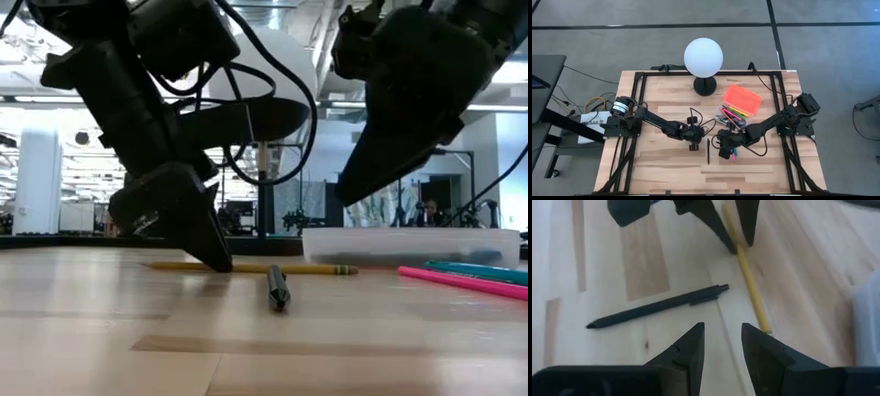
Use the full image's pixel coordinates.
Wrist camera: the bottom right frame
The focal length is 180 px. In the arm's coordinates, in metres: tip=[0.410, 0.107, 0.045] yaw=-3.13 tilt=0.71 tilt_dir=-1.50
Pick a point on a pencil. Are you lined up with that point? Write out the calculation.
Pencil: at (748, 286)
Going straight down, the gripper lands at: (721, 340)
Offset right in the picture ≈ 0.030 m
Offset up in the picture ≈ 0.055 m
Picture right, in the arm's axes = (cos(yaw), sin(yaw)) = (cos(-3.13), sin(-3.13)) = (-1.000, -0.012)
Picture up, in the arm's axes = (-sin(yaw), cos(yaw)) = (0.012, -1.000)
Move = offset right · picture right + offset up · picture up = 0.030 · (-1.000, -0.012) + 0.055 · (0.012, -1.000) = (-0.029, -0.055) m
New position = tip + move = (0.410, 0.107) + (-0.029, -0.055) = (0.381, 0.052) m
Distance to move = √((-0.029)² + (-0.055)²) = 0.062 m
Lined up (within 0.02 m)? 0.062 ≥ 0.02, so no
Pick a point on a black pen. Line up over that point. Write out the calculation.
Black pen: at (659, 306)
Going straight down, the gripper lands at: (721, 340)
Offset right in the picture ≈ -0.060 m
Offset up in the picture ≈ 0.033 m
Picture right, in the arm's axes = (cos(yaw), sin(yaw)) = (cos(-3.13), sin(-3.13)) = (-1.000, -0.012)
Picture up, in the arm's axes = (-sin(yaw), cos(yaw)) = (0.012, -1.000)
Move = offset right · picture right + offset up · picture up = -0.060 · (-1.000, -0.012) + 0.033 · (0.012, -1.000) = (0.060, -0.032) m
New position = tip + move = (0.410, 0.107) + (0.060, -0.032) = (0.470, 0.075) m
Distance to move = √(0.060² + (-0.032)²) = 0.068 m
Lined up before the move (within 0.02 m)? 0.068 ≥ 0.02, so no
